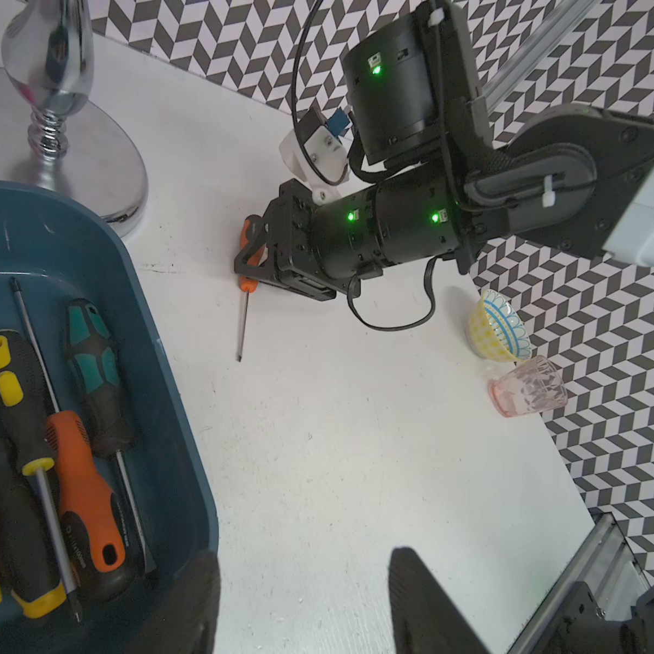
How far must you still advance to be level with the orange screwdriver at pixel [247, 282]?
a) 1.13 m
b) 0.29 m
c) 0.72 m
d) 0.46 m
b
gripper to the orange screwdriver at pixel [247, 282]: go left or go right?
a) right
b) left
b
